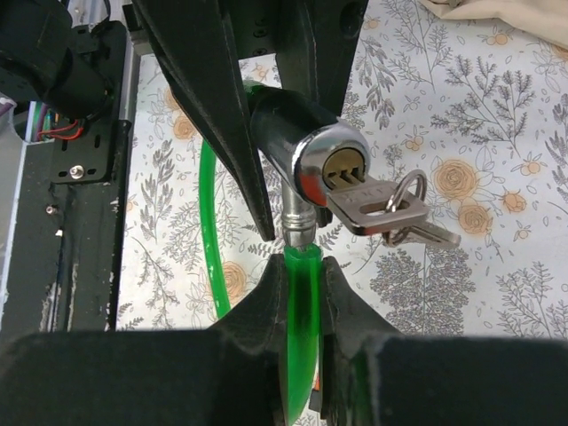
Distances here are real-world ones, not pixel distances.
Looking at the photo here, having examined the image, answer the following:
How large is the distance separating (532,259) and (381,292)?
13.5cm

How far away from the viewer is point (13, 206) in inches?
17.47

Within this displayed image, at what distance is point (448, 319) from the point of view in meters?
0.324

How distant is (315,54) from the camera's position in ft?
0.374

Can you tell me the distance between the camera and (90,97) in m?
0.420

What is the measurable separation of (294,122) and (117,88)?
0.412 m

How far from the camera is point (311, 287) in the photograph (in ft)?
0.409

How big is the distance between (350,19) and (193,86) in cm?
4.9

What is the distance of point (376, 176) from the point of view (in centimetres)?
36.8

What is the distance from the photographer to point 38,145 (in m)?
0.456

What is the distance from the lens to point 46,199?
43.4 centimetres

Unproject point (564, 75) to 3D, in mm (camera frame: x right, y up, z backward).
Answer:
(271, 133, -351)

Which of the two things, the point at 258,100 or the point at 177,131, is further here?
the point at 177,131

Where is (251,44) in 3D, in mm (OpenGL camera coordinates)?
(-13, 68, -158)

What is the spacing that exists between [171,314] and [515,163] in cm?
35.6

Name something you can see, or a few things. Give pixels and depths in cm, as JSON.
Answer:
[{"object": "cylinder", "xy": [319, 160], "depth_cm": 9.0}]

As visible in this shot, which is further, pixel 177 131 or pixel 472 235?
pixel 177 131

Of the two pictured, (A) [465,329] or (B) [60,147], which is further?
(B) [60,147]
